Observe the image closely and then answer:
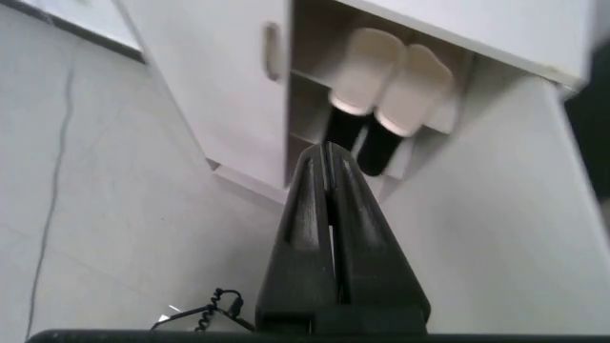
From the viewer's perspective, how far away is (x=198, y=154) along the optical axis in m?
1.08

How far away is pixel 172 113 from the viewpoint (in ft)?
3.69

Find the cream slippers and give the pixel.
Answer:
(391,66)

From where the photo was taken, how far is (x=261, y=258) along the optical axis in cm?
97.1
